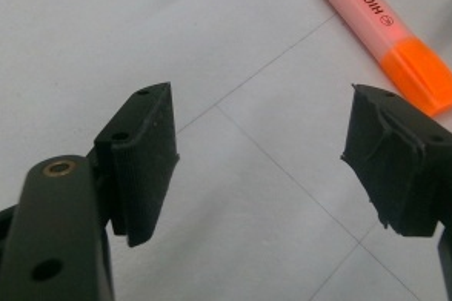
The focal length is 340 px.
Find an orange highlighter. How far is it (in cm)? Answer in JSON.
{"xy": [417, 71], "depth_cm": 16.7}
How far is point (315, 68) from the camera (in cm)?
18.1
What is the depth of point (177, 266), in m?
0.13
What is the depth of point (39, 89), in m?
0.17
